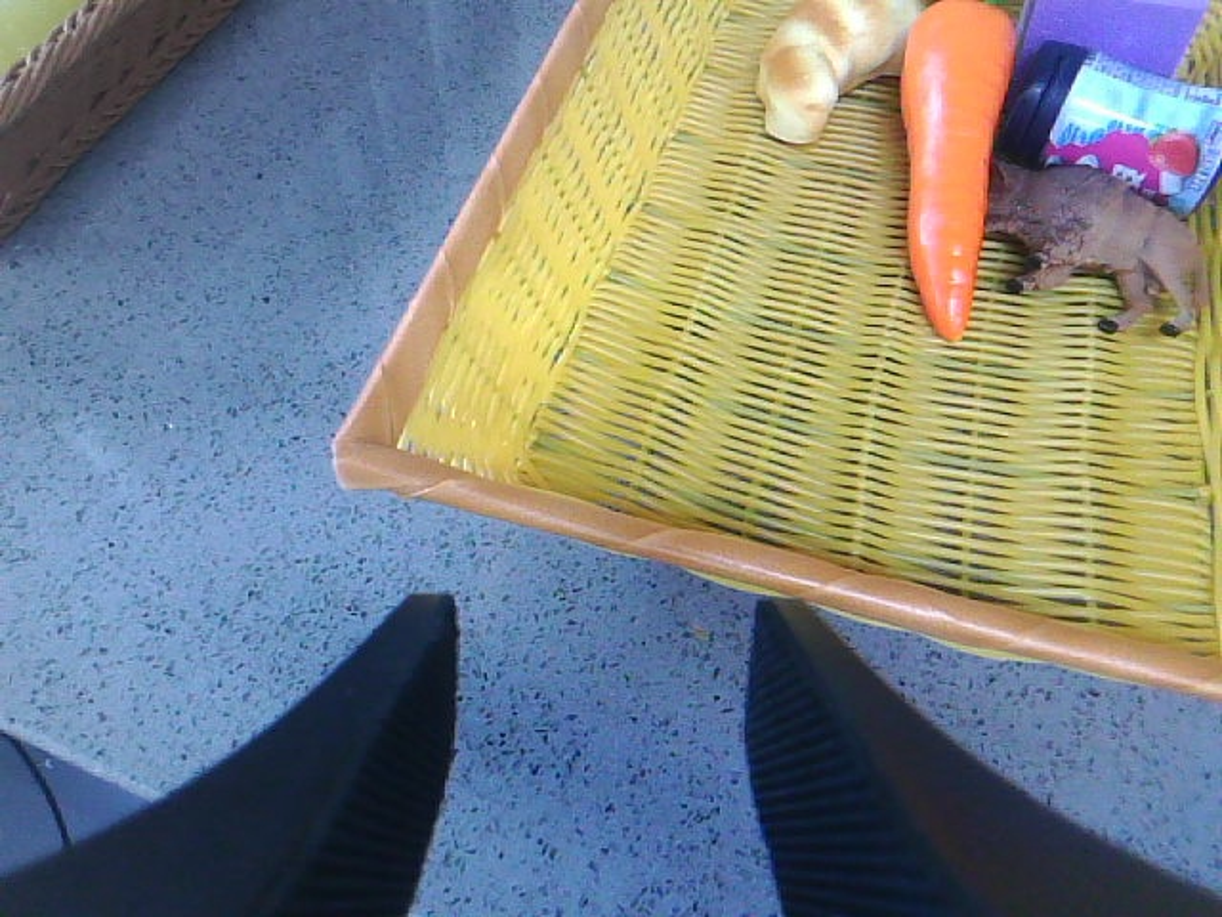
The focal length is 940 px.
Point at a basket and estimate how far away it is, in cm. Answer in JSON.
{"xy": [111, 48], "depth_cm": 40.1}
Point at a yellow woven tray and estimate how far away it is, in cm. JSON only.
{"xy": [663, 352], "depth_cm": 33.5}
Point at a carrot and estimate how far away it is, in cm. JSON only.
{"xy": [961, 42], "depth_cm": 36.1}
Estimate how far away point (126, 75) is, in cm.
41.3
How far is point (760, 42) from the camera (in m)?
0.430
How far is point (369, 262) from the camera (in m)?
0.379
